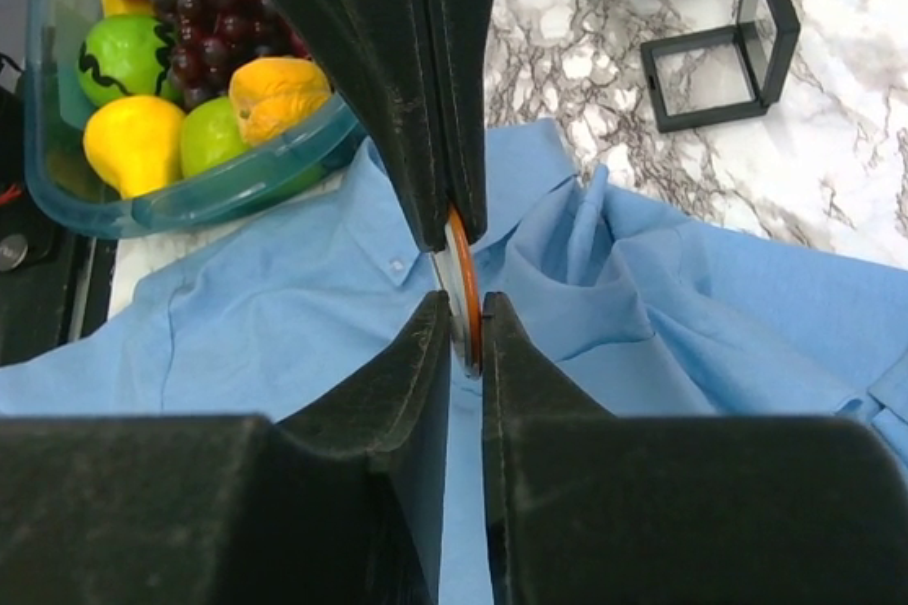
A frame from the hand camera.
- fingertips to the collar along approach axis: 19 cm
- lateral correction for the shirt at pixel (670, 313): right
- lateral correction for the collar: 3 cm to the right
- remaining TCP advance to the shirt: 6 cm
